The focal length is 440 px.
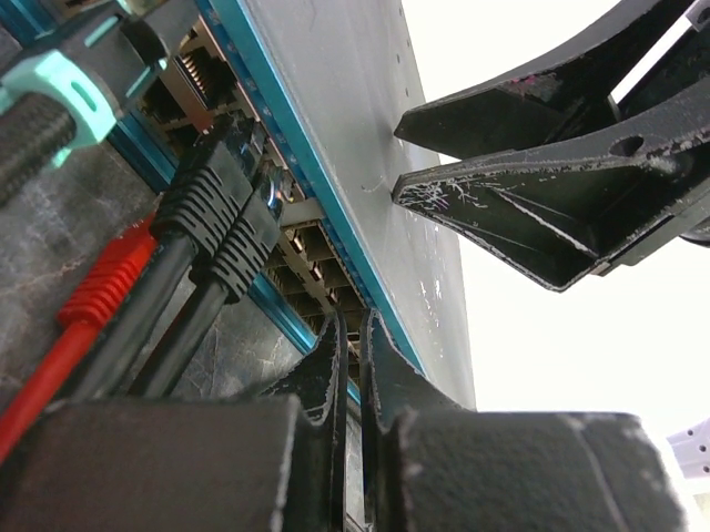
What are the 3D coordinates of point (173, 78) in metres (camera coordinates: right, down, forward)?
(-0.039, -0.039, 0.089)

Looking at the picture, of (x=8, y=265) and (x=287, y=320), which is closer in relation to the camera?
(x=8, y=265)

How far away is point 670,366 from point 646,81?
0.689 meters

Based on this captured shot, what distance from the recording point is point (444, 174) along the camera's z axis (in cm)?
16.4

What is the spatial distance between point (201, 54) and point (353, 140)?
55mm

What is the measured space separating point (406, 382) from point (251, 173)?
0.056 meters

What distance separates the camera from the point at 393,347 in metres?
0.111

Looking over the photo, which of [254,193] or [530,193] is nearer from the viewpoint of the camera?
[254,193]

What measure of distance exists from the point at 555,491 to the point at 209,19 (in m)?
0.090

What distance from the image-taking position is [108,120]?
0.062 m

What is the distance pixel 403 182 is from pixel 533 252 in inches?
2.58

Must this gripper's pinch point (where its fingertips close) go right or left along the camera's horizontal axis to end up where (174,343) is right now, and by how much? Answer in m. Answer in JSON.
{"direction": "left", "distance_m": 0.032}

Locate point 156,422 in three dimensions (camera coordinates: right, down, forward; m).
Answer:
(-0.016, 0.012, 0.033)

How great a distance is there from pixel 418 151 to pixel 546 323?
0.576m

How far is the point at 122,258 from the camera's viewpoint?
0.079 meters

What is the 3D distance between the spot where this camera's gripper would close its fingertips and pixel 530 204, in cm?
8.2

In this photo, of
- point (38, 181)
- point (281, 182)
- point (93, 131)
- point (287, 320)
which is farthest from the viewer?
point (287, 320)

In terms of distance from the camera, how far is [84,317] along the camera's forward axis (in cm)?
7.2

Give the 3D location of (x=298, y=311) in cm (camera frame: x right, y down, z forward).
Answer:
(-2.3, 1.6, 15.7)

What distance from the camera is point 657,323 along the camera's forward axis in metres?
0.684

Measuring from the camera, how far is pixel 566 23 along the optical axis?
0.517m

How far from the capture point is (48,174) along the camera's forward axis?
0.082 m

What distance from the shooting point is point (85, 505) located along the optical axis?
0.096 ft

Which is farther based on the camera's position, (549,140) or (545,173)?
(549,140)

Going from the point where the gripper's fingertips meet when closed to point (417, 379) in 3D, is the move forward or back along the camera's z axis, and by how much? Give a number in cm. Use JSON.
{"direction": "back", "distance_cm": 6.0}

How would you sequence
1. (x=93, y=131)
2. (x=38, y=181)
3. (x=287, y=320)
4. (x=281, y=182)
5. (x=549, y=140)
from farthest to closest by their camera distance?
1. (x=549, y=140)
2. (x=287, y=320)
3. (x=281, y=182)
4. (x=38, y=181)
5. (x=93, y=131)

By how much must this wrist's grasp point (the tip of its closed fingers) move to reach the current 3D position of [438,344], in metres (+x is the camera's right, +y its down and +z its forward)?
(0.045, 0.024, 0.094)
